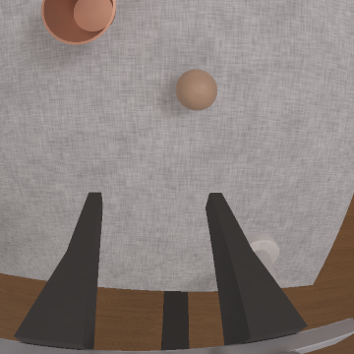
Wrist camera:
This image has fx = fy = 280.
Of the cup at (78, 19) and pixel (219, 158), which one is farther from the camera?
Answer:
pixel (219, 158)
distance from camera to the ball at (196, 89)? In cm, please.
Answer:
33.8 centimetres
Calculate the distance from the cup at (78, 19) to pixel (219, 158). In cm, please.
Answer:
30.2 centimetres
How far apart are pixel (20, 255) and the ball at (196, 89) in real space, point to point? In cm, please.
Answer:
52.2 centimetres
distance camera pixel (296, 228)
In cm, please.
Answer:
52.2 centimetres
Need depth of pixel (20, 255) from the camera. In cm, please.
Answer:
55.0 centimetres
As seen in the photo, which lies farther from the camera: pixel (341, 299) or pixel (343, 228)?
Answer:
pixel (341, 299)
